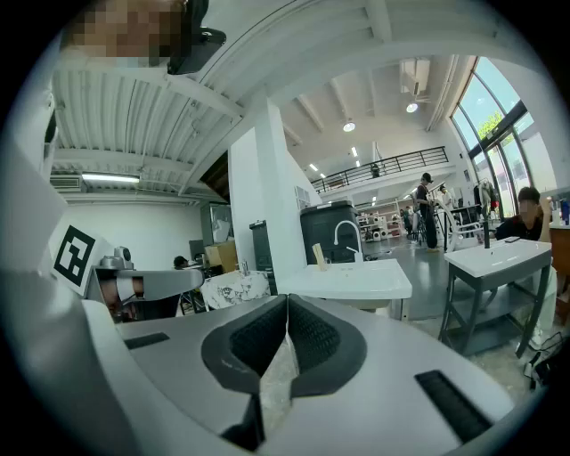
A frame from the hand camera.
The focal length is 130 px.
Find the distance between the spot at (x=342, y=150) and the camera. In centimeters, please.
517 cm.
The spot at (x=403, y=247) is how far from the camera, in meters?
2.89 m.
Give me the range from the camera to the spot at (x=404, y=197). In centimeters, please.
436 cm.
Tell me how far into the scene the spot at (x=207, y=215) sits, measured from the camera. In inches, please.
94 in.
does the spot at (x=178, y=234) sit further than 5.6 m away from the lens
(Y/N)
N.
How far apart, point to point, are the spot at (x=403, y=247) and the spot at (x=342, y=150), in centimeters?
456 cm.
